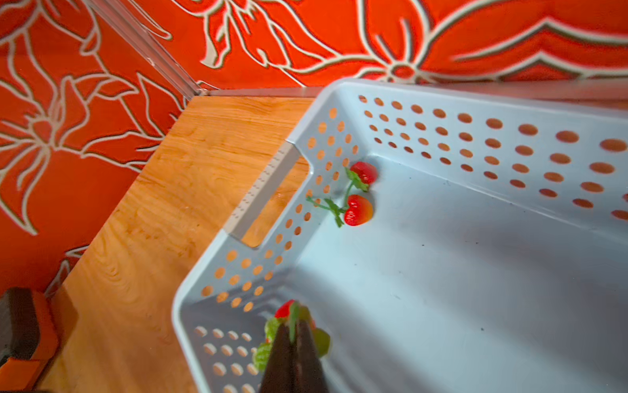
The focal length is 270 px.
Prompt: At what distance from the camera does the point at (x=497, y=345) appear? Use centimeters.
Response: The distance between the lens and the point at (x=497, y=345) is 16.7cm.

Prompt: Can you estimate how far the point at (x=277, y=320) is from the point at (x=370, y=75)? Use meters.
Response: As the crow flies, the point at (x=370, y=75) to the point at (x=277, y=320) is 0.325m.

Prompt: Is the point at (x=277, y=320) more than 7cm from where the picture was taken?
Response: yes

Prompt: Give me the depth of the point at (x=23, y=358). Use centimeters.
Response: Along the camera's viewing axis, the point at (x=23, y=358) is 33.6cm out.

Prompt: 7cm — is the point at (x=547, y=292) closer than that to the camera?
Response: no

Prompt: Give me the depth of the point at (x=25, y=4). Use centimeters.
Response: In this image, the depth of the point at (x=25, y=4) is roughly 39.4cm.

